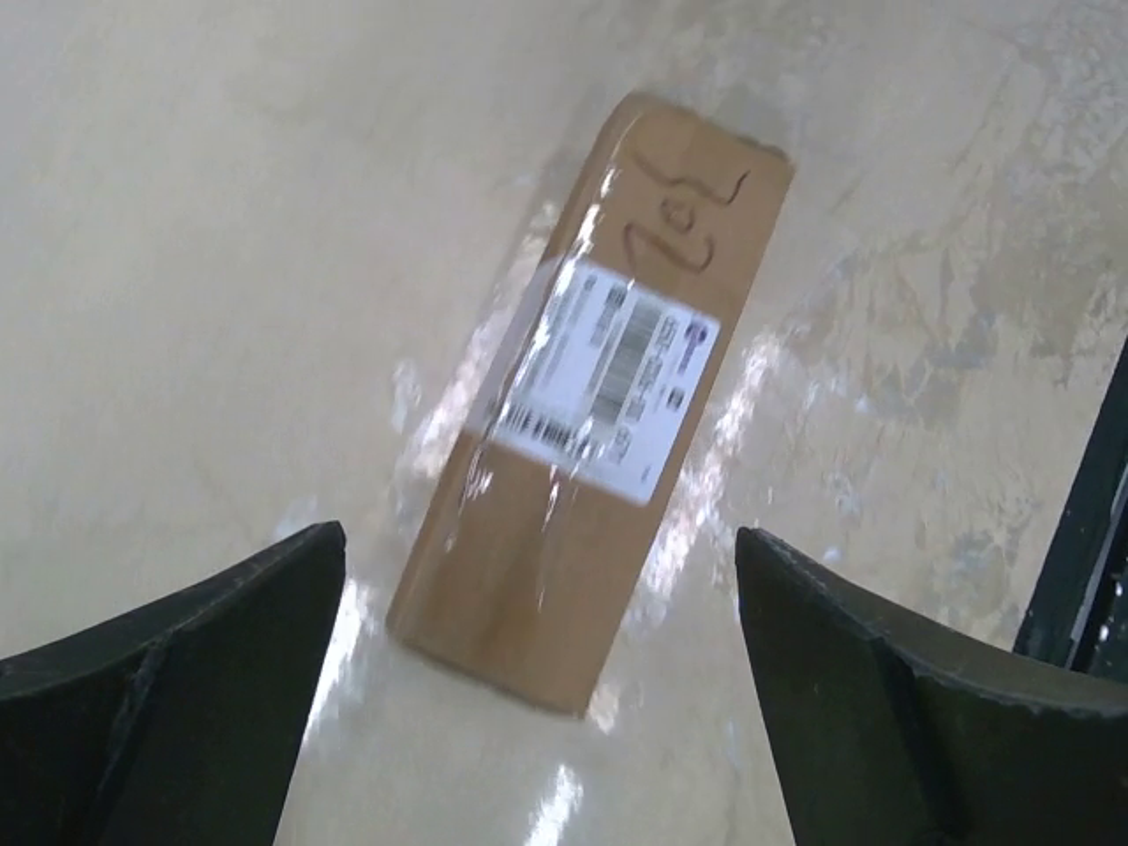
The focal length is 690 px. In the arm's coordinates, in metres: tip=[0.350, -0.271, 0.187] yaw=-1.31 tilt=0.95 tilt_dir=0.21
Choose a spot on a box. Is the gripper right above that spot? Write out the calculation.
Box: at (561, 467)
Where the gripper would land: (526, 525)
Error right in the image ≈ 0.012 m
Error up in the image ≈ 0.022 m
Image right, in the arm's axes = (cos(yaw), sin(yaw)) = (cos(-1.31), sin(-1.31)) = (0.258, -0.966)
Image up, in the arm's axes = (-sin(yaw), cos(yaw)) = (0.966, 0.258)
Move = error right × image right + error up × image up = 0.012 × (0.258, -0.966) + 0.022 × (0.966, 0.258) = (0.024, -0.006) m
Target = tip + move = (0.350, -0.271) + (0.024, -0.006) = (0.374, -0.277) m
Distance to move = √(0.024² + (-0.006)²) = 0.025 m
Lined up (within 0.02 m)? 0.025 ≥ 0.02, so no
